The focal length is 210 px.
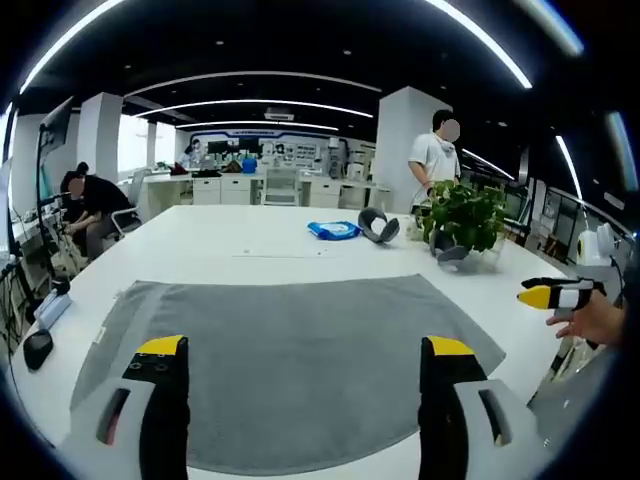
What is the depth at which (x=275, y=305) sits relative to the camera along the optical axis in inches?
14.56

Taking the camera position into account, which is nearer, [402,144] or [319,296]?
[319,296]

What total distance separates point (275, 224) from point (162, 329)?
0.601m

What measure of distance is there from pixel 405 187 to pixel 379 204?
68.3 centimetres

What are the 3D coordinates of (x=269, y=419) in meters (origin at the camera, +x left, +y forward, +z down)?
(0.048, 0.170, 0.194)

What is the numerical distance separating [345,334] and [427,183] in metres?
1.566

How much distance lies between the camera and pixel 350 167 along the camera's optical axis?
362.0cm

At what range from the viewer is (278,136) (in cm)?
560.1

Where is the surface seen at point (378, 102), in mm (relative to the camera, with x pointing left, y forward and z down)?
(-1501, 3950, -3247)

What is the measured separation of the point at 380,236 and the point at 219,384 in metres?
0.630

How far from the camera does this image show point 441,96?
101.82 inches

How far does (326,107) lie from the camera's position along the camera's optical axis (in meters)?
4.653

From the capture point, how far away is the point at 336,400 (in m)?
0.202

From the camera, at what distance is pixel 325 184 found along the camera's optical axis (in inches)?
109.54

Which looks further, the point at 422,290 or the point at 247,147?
the point at 247,147

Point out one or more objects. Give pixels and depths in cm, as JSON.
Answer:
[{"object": "white worktop", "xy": [221, 240], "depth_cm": 61.9}, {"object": "plant", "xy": [462, 215], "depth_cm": 58.6}, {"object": "grey towel", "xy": [290, 360], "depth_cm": 25.9}]

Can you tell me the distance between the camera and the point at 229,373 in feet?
0.722

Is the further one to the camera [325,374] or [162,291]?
[162,291]
